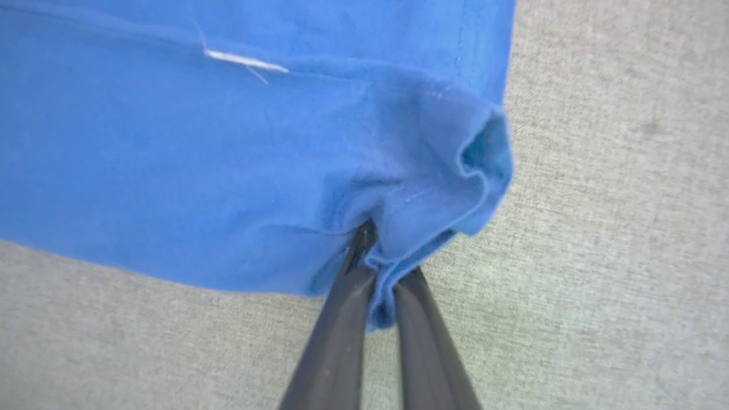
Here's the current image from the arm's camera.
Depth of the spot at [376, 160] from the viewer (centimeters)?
9.5
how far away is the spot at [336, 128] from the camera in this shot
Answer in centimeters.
9.6
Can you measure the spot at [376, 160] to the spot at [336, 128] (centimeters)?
1.7
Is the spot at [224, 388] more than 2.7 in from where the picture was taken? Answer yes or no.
Yes.
